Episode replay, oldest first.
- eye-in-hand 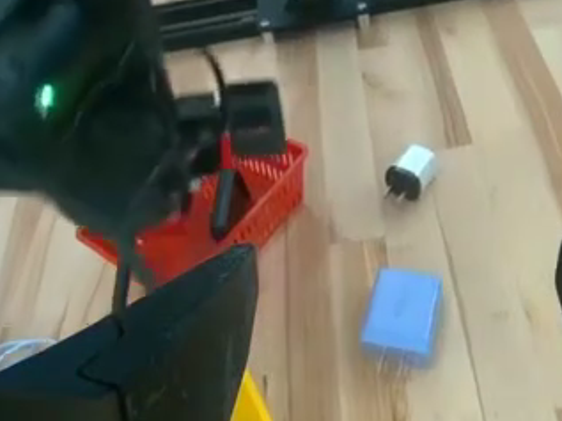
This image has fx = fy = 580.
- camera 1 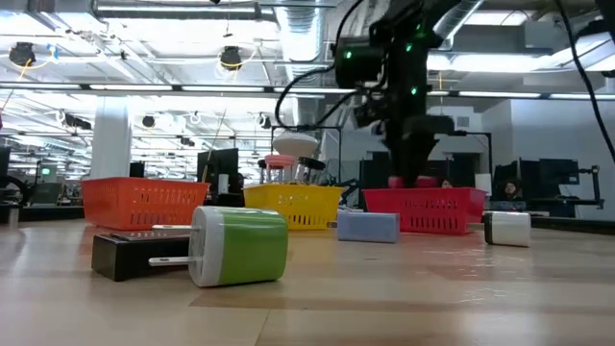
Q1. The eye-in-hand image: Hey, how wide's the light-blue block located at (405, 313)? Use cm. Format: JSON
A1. {"estimate_cm": 4.7}

